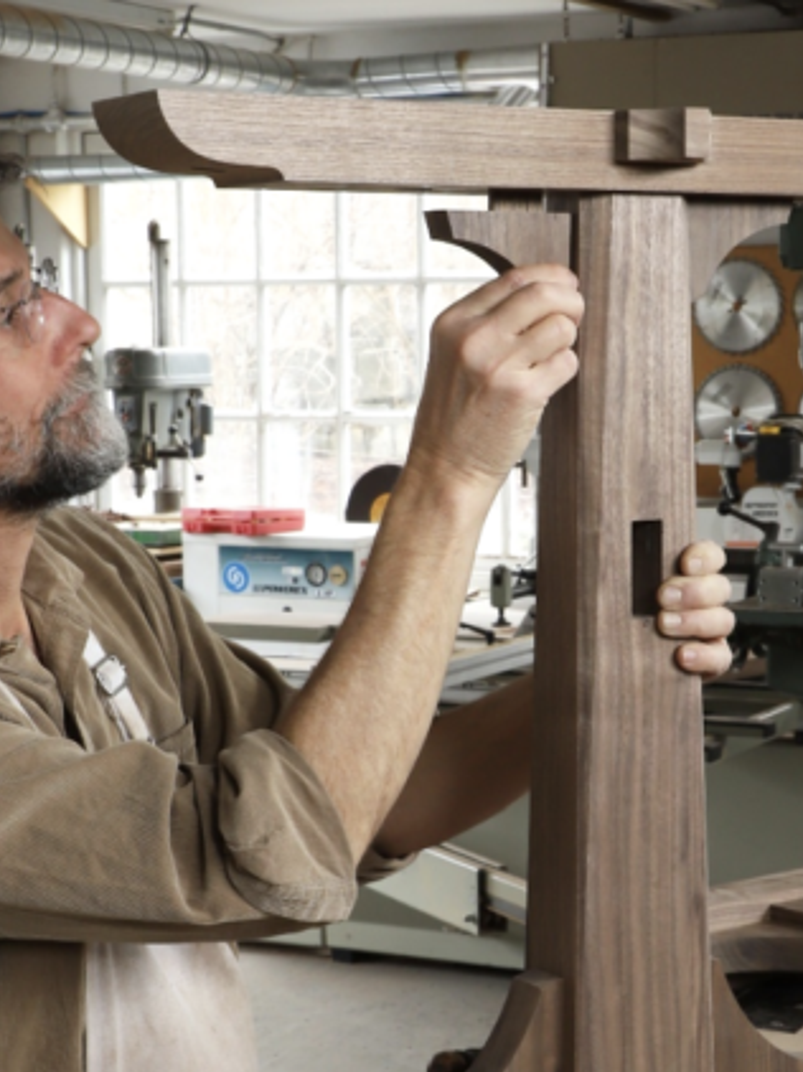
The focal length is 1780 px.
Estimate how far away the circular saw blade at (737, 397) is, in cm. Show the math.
Edge pixels: (695, 402), (779, 402)
Physical size ≈ 27.7 cm
Size in pixels = 779 − 695 = 84 px
Distance from the camera = focal length × physical size ÷ size in pixels = 1780 × 27.7 ÷ 84 = 587.0 cm
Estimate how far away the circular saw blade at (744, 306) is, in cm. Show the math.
Edge pixels: (738, 258), (738, 354)
Physical size ≈ 31.1 cm
Size in pixels = 354 − 258 = 96 px
Distance from the camera = focal length × physical size ÷ size in pixels = 1780 × 31.1 ÷ 96 = 576.6 cm
